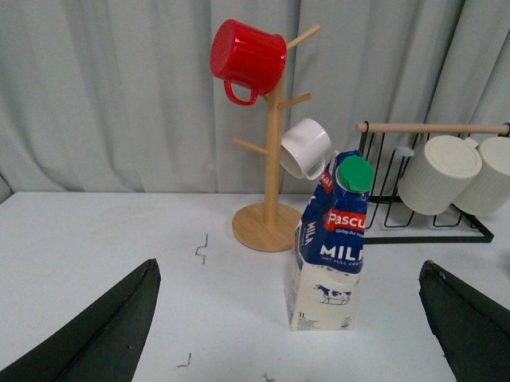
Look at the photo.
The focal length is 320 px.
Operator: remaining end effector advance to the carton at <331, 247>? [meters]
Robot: 0.152 meters
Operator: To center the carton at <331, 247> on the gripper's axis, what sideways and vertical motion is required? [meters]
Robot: right by 0.061 meters and down by 0.118 meters
